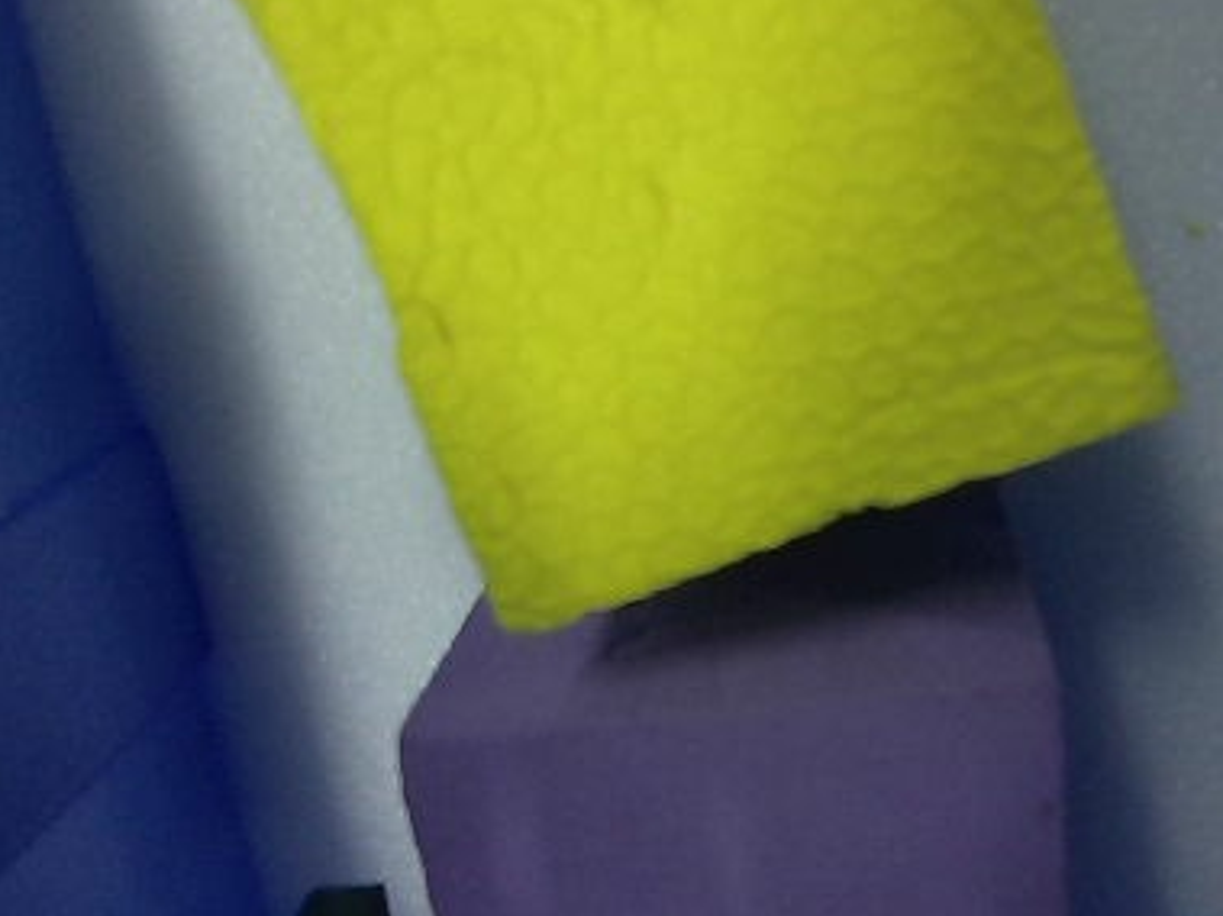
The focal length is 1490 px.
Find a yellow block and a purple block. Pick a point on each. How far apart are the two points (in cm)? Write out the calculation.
Yellow block: at (682, 88), depth ≈ 11.3 cm
Purple block: at (737, 827), depth ≈ 13.0 cm
Gap across the image ≈ 6.1 cm
Depth gap = 13.0 - 11.3 = 1.7 cm
Total distance = √(gap across the image² + depth gap²) = √(6.1² + 1.7²) = 6.3 cm
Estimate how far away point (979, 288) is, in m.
0.11
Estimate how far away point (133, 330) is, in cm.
18.5
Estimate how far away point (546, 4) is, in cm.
11.3
